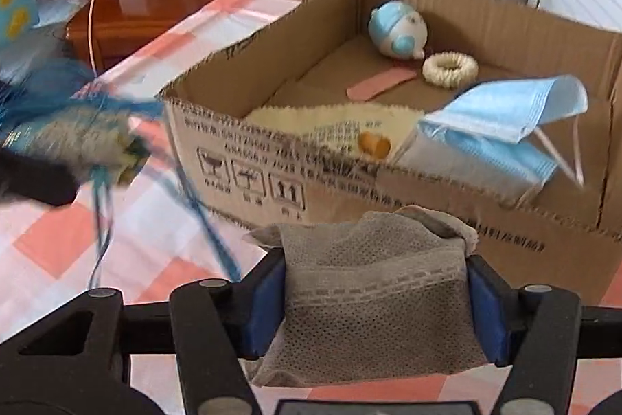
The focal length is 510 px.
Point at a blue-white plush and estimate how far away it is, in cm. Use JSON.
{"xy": [396, 27], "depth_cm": 41.0}
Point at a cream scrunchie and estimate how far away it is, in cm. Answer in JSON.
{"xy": [450, 68], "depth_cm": 42.9}
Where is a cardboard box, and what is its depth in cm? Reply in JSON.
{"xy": [259, 176], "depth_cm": 26.3}
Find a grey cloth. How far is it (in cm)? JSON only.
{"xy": [377, 304], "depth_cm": 12.6}
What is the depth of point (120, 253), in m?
0.278
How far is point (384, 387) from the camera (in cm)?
21.9
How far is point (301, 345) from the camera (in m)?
0.125
